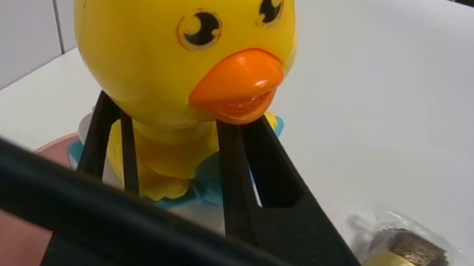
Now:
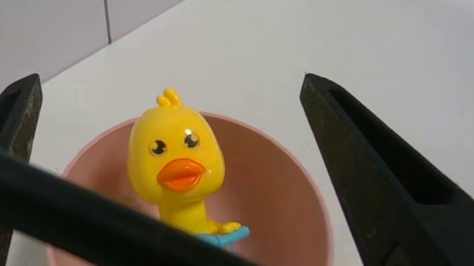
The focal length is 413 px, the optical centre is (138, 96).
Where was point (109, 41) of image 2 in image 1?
[62, 51]
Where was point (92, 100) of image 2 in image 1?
[39, 113]
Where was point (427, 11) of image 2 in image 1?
[379, 19]
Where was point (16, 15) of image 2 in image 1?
out of view
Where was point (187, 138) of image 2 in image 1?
moved
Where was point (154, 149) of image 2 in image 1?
moved
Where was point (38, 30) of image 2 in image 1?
out of view
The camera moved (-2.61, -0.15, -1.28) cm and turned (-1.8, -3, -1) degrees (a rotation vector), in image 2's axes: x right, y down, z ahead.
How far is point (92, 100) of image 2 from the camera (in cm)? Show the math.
Same point in image 1: (39, 113)
Lens distortion: small
Corrected for the turn = (39, 113) rotated by (1.8, 3, 1) degrees = (62, 98)
Parallax in x = 62 - 92 = -30 px
Pixels from centre = 62 - 138 = -76 px
Depth = (focal length * move right - pixels from centre * move ahead) / parallax = (413 * (-2.61) - (-76) * (-1.28)) / (-30) = (-1077.93 - 97.28) / (-30) = -1175.21 / (-30) = 39.2 cm
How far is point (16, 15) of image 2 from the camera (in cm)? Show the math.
Same point in image 1: out of view, so can't triangulate
Depth by eye ~ 35.4 cm
